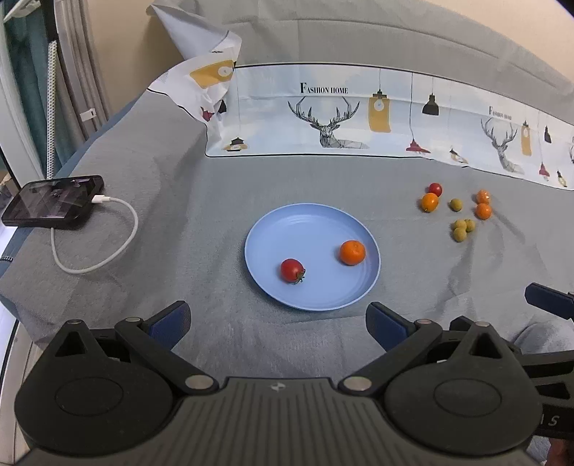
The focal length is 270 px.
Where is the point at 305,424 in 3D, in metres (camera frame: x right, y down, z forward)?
(0.004, 0.040, 0.046)

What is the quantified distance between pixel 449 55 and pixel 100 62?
3.779 feet

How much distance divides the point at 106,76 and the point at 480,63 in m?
1.26

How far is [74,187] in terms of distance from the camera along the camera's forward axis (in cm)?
23.7

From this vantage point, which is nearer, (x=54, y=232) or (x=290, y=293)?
(x=54, y=232)

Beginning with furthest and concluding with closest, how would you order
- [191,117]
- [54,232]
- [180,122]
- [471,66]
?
[471,66] > [191,117] > [180,122] > [54,232]

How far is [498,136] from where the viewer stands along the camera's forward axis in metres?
0.64

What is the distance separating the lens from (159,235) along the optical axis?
341mm

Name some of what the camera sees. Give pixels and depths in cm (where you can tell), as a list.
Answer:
- white charging cable (135,223)
- small orange (352,252): 37.7 cm
- printed pillowcase (360,117): 66.6 cm
- red cherry tomato (292,270): 35.3 cm
- phone (53,205): 21.6 cm
- blue plate (273,229): 42.2 cm

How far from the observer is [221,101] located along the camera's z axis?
24.65 inches

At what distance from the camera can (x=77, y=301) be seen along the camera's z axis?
183mm

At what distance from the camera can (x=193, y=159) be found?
0.47m

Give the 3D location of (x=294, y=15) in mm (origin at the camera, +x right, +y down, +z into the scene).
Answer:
(22, -541, 508)

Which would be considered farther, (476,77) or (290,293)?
(476,77)

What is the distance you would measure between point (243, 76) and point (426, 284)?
0.62m

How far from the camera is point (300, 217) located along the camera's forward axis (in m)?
0.44

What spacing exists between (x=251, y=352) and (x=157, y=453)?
0.923 ft

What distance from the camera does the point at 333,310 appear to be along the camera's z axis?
0.34m
